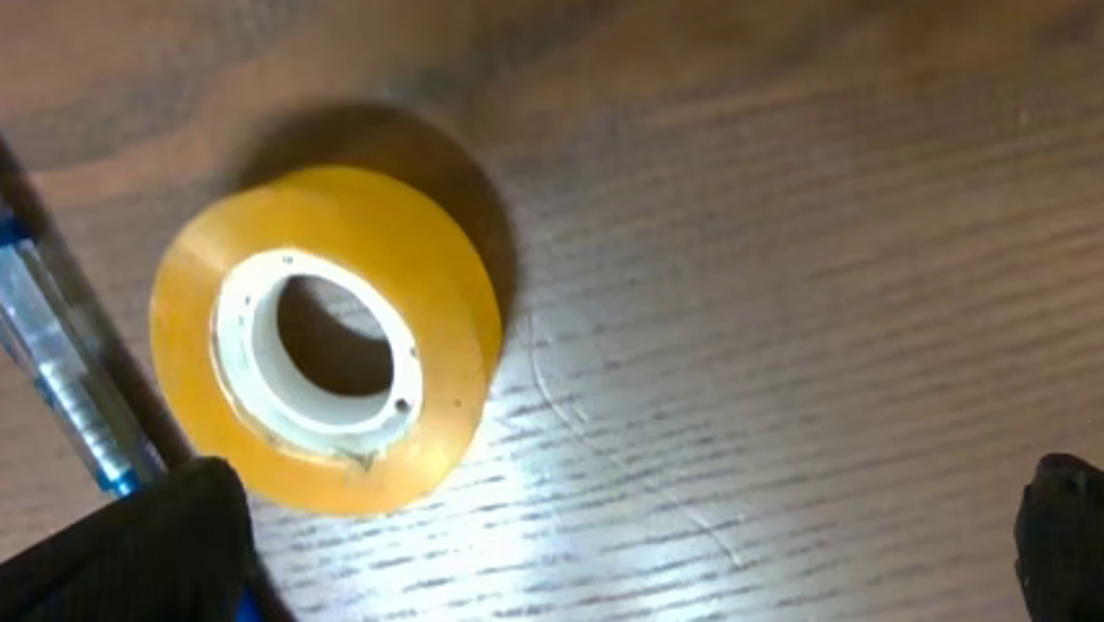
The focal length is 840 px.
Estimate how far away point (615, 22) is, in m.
0.138
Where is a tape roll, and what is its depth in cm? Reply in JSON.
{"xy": [343, 454], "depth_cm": 13.8}
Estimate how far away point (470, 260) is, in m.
0.141
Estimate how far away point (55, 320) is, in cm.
14.6
